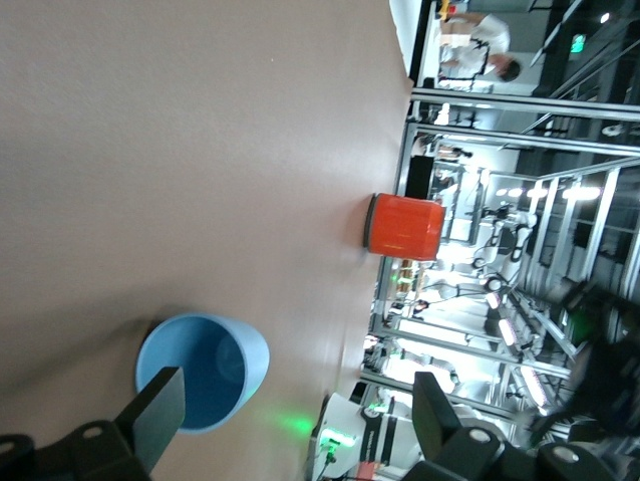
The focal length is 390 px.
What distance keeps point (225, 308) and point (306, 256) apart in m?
0.244

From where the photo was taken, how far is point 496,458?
0.321ft

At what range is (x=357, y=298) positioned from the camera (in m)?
1.203

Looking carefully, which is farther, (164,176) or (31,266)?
(164,176)

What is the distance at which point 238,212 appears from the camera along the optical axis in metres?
0.371

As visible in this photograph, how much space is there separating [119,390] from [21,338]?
0.089m

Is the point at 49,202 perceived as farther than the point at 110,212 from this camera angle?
No

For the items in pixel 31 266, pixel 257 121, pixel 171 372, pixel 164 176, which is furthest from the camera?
pixel 257 121

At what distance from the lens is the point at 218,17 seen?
11.31 inches

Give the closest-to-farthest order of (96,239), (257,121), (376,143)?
(96,239) < (257,121) < (376,143)

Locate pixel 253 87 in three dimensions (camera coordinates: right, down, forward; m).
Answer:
(-0.061, -0.139, 0.355)

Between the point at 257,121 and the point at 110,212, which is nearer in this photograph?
the point at 110,212

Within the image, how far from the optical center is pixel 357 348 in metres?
1.419

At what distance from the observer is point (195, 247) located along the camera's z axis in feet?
1.023

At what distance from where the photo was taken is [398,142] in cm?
148.9

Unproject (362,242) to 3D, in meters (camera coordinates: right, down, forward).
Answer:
(0.121, 0.006, 1.103)

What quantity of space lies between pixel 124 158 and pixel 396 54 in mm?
1050

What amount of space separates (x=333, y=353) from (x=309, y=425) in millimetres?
181

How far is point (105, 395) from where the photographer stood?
243 millimetres

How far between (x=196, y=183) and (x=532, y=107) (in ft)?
4.555

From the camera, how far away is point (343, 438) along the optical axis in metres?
0.937

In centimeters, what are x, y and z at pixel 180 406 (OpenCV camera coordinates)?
(-5.3, 6.3, 14.7)

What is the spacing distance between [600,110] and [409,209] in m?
0.791
